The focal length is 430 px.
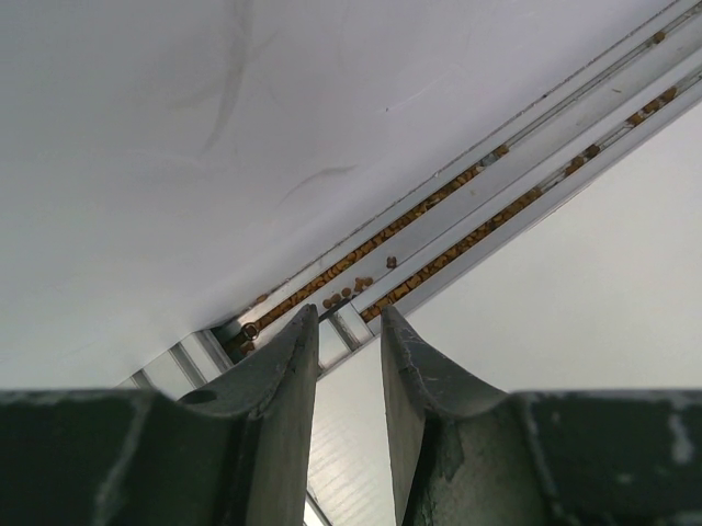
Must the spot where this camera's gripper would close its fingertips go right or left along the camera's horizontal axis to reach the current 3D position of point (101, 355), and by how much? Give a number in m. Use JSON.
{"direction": "left", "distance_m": 0.119}

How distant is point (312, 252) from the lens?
299 millimetres

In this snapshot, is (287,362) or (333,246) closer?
(287,362)

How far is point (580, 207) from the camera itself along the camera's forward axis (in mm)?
277

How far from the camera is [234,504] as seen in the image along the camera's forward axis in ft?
0.18

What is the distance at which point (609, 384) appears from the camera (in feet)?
0.88

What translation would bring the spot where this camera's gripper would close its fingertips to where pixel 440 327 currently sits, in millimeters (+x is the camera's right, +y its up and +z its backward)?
(57, -22, -124)

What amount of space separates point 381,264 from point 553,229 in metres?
0.12

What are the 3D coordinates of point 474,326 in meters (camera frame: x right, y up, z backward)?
(0.077, -0.040, -0.273)

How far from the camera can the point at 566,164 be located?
300mm

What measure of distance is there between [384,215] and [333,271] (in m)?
0.06

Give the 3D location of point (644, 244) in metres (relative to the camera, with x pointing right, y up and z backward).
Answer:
(0.188, 0.012, -0.274)

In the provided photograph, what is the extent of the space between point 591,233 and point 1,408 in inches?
12.01

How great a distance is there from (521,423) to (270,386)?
0.182 feet

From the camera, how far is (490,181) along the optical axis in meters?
0.32

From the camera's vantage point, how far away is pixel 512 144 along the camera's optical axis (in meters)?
0.33

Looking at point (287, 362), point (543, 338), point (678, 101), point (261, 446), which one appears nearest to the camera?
point (261, 446)

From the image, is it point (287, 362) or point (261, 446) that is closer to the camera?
point (261, 446)

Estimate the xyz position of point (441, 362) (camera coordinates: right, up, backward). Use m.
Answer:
(0.019, -0.022, -0.094)

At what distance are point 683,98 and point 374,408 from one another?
300mm

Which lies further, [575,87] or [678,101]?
[575,87]

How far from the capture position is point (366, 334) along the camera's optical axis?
0.931 feet

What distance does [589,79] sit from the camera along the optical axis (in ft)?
1.09

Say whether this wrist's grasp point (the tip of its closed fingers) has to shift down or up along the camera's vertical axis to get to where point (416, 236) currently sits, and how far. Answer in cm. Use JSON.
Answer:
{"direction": "up", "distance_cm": 3.9}

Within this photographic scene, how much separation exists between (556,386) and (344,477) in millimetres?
146

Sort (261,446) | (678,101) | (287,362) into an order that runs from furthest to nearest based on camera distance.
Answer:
(678,101)
(287,362)
(261,446)

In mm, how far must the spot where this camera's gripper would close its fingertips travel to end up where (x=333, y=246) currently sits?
179
